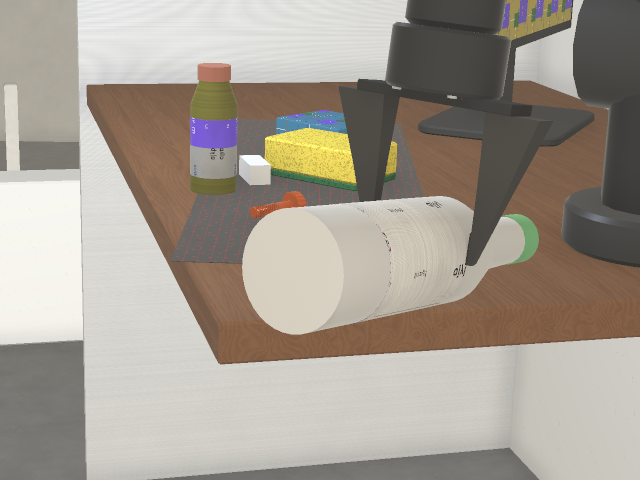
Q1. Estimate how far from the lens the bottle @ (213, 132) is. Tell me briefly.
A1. About 114 centimetres from the camera.

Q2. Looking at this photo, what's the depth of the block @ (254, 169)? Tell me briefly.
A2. Approximately 120 centimetres.

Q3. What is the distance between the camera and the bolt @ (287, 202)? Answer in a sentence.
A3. It's 107 centimetres away.

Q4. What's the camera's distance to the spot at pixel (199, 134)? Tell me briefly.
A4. Somewhere near 115 centimetres.

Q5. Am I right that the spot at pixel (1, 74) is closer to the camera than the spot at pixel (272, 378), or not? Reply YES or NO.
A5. NO

